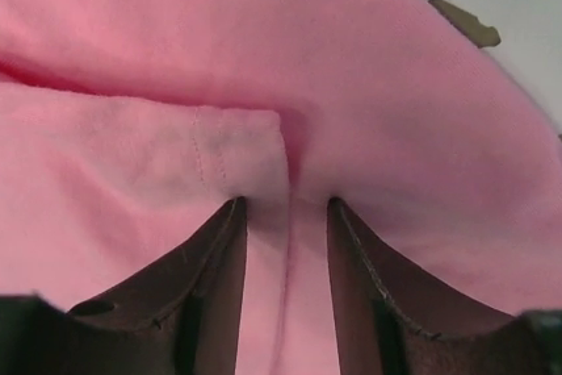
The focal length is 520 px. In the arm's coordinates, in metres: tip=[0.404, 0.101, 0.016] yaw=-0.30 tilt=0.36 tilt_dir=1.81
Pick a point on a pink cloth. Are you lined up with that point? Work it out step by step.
Pink cloth: pixel (176, 41)
Spot straight below the gripper: (285, 211)
Error right in the picture ≈ -0.027 m
Error up in the picture ≈ 0.049 m
Picture right, in the arm's axes = (cos(yaw), sin(yaw)) = (cos(-0.30), sin(-0.30)) = (0.955, -0.296)
Picture up, in the arm's axes = (-sin(yaw), cos(yaw)) = (0.296, 0.955)
Move = error right × picture right + error up × picture up = -0.027 × (0.955, -0.296) + 0.049 × (0.296, 0.955) = (-0.011, 0.055) m
Target = tip + move = (0.404, 0.101) + (-0.011, 0.055) = (0.393, 0.156) m
Length of the move = √((-0.011)² + 0.055²) = 0.056 m
Lined up (within 0.02 m)? 0.056 ≥ 0.02, so no
